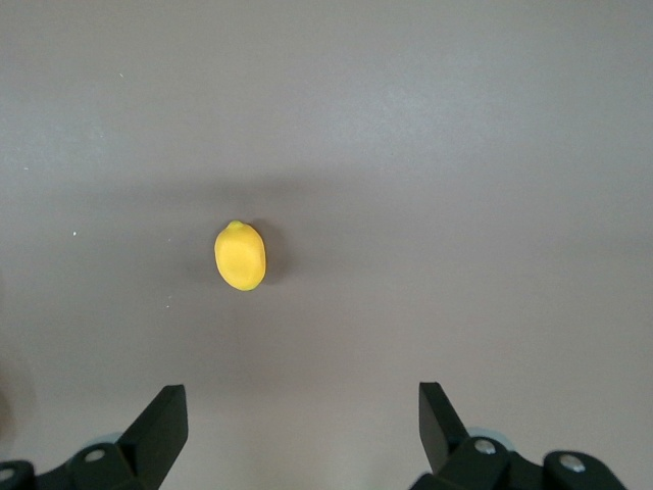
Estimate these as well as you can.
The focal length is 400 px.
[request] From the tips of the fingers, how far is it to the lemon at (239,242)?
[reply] 33.8 cm.
